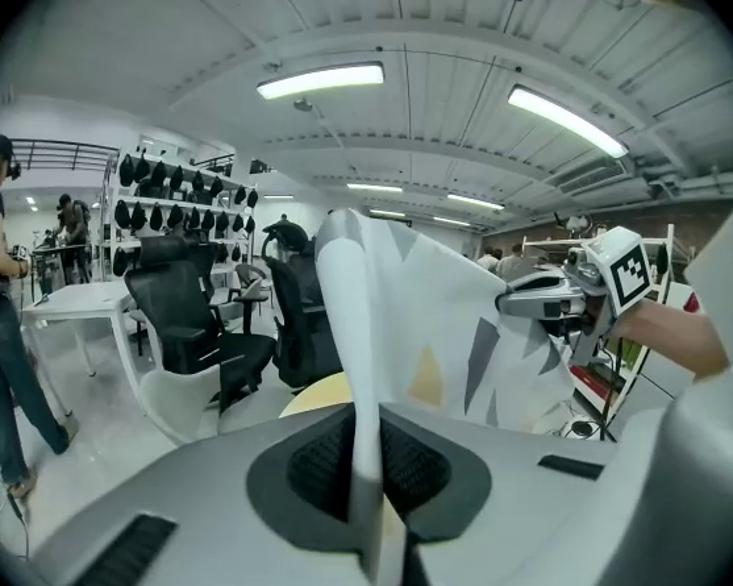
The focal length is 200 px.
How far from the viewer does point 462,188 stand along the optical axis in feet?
13.737

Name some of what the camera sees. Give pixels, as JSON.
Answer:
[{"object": "fabric", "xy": [367, 364]}]

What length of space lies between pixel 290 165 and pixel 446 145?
3.441m

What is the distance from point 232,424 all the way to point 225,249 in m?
2.661

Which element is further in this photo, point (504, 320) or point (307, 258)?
point (307, 258)

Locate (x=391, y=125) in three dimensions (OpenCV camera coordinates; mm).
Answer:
(353, -2382, 2339)

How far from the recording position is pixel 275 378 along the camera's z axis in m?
1.588

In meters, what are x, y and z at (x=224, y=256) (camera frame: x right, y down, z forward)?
(-2.021, -0.544, 2.451)

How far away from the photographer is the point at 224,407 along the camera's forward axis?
25.98 inches

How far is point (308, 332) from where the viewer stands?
89.4 centimetres

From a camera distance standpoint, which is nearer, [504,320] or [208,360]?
[504,320]

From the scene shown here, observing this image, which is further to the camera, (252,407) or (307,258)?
(307,258)

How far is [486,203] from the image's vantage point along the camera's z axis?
367.1 cm

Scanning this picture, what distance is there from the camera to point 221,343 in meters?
1.103

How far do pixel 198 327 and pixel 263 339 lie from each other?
1.490ft

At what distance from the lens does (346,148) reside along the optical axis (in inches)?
112.86

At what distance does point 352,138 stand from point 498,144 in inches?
87.48

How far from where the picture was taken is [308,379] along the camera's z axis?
0.951m
